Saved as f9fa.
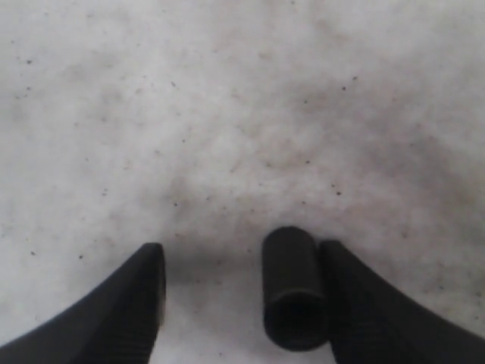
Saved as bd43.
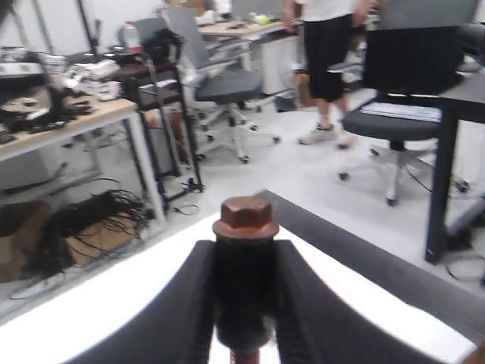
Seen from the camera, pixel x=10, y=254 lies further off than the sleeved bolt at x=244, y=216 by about 1.719 m.
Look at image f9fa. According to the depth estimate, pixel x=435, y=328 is 0.071 m from the camera.
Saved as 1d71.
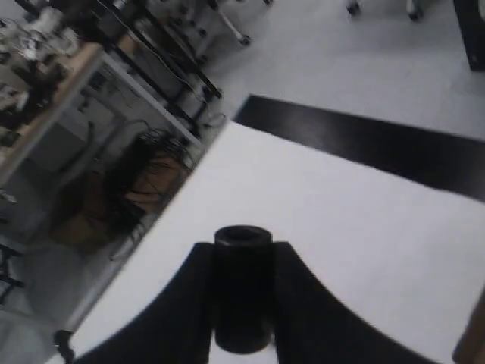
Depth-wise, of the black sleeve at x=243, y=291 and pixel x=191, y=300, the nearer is pixel x=191, y=300.
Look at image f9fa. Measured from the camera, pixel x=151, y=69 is 0.107 m away.
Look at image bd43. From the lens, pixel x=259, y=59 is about 3.631 m away.
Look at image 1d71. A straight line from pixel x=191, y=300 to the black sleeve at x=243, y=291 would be 0.024 m long.
